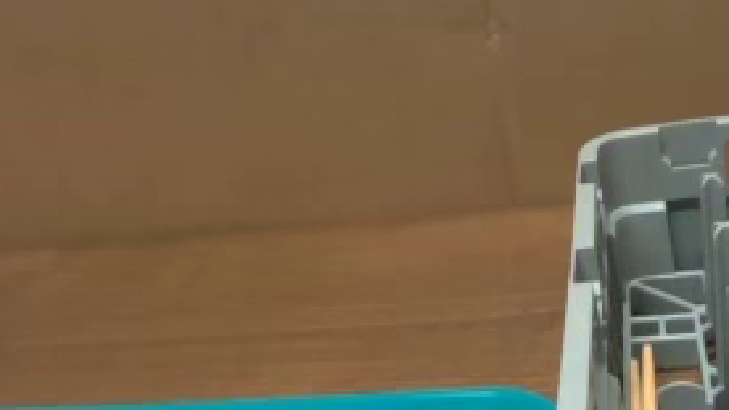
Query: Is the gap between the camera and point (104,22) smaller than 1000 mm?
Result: yes
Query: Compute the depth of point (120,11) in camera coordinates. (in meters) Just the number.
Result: 0.673
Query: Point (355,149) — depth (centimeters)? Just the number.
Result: 65.8
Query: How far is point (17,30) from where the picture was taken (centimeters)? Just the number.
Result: 71.0
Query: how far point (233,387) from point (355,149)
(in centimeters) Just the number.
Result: 22.8
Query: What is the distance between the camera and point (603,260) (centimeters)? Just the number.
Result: 36.4
